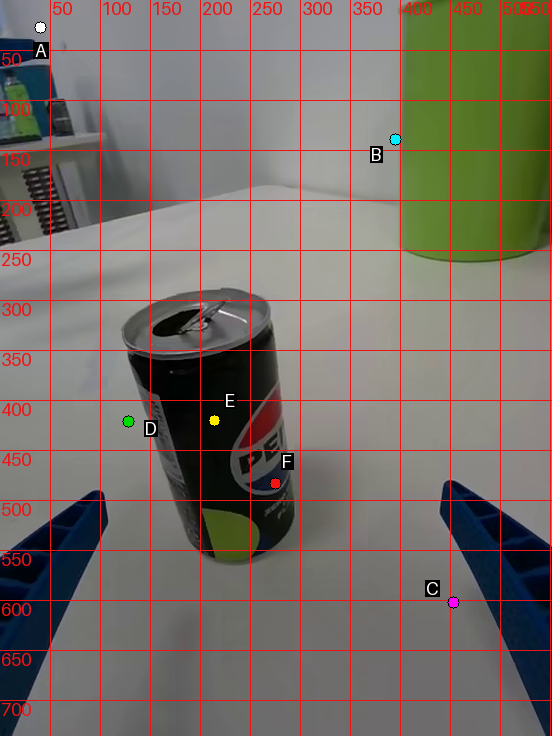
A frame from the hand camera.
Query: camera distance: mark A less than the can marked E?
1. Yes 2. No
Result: 2. No
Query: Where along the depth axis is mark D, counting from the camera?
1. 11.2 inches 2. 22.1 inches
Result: 1. 11.2 inches
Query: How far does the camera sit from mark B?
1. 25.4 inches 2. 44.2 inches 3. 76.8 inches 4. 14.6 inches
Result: 1. 25.4 inches
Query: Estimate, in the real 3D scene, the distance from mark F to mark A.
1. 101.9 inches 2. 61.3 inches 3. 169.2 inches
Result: 1. 101.9 inches
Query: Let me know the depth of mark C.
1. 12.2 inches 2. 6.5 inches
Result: 2. 6.5 inches
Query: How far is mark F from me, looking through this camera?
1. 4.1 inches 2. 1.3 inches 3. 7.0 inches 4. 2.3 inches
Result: 3. 7.0 inches
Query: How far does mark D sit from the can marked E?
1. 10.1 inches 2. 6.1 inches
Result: 2. 6.1 inches
